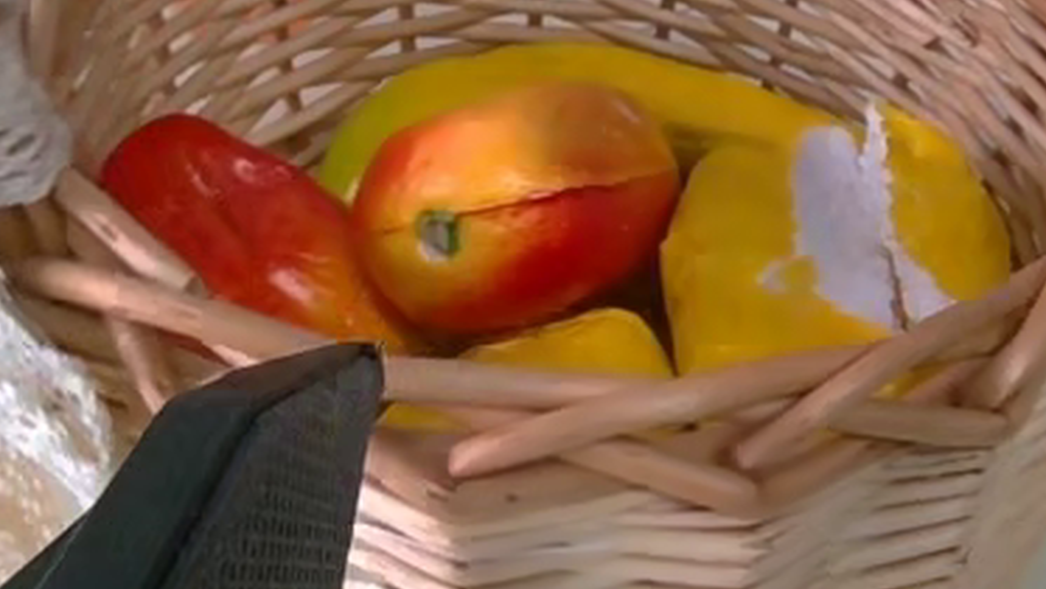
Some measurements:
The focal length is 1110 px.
Let's figure out how wide the mango at pixel column 517, row 208 is. Approximately 1.7 inches
What's the overall length of the mango at pixel column 517, row 208? Approximately 2.6 inches
Say the depth of the mango at pixel column 517, row 208. Approximately 8.0 inches
Guess how far the wicker basket at pixel column 680, row 584 is from the lens. Approximately 5.5 inches
dist the mango at pixel column 517, row 208 to the wicker basket at pixel column 680, row 584? Approximately 3.4 inches
